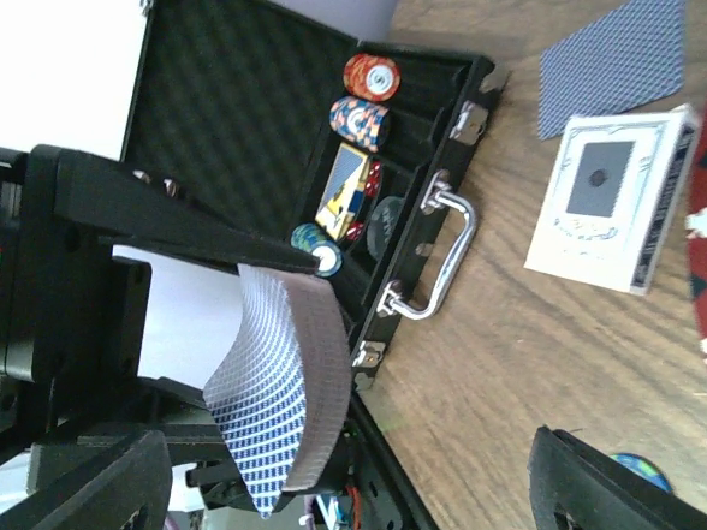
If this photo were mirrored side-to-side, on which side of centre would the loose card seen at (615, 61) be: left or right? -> left
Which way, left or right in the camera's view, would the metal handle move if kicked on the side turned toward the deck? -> right
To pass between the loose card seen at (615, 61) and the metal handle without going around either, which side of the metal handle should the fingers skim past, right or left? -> right
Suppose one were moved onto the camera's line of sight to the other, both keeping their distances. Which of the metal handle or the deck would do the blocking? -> the deck
